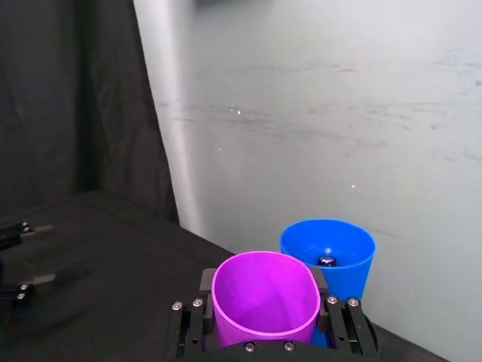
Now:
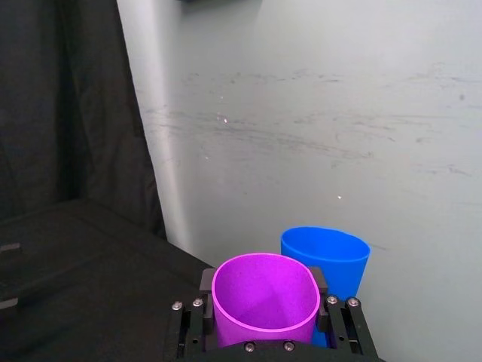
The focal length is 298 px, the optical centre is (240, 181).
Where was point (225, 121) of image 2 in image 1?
[238, 112]
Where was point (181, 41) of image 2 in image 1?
[194, 35]
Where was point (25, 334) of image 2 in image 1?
[56, 311]
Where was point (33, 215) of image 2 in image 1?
[55, 205]
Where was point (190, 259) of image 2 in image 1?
[208, 245]
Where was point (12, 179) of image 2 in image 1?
[35, 171]
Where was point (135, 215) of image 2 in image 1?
[151, 206]
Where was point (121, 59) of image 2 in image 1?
[136, 53]
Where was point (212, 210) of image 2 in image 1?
[225, 201]
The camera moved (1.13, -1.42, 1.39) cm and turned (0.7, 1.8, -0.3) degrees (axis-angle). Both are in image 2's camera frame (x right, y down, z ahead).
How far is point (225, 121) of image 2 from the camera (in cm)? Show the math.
Match in image 1: (238, 112)
Lens distortion: small
Corrected for the turn = (238, 112) rotated by (-0.7, -1.8, 0.3) degrees = (229, 116)
Disparity in y = 116 − 121 = -5 px, too small to triangulate
Depth by eye ≈ 78.1 cm
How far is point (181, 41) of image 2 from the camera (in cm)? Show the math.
Match in image 1: (194, 35)
Lens distortion: small
Corrected for the turn = (194, 35) rotated by (-0.7, -1.8, 0.3) degrees = (185, 38)
Disparity in x = 185 − 181 = 4 px, too small to triangulate
Depth by eye ≈ 80.1 cm
